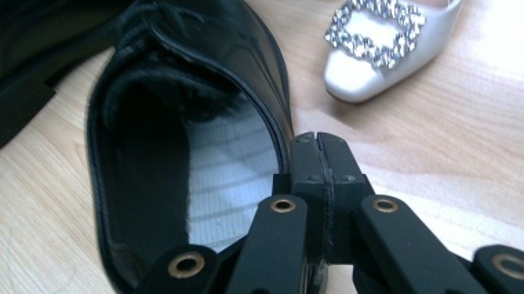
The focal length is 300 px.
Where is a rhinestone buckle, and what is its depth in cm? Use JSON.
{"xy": [382, 6], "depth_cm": 18.7}
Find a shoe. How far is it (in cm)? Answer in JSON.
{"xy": [388, 33], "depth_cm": 18.3}
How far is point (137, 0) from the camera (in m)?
0.27
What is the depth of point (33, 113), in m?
0.26
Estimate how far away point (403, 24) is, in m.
0.18
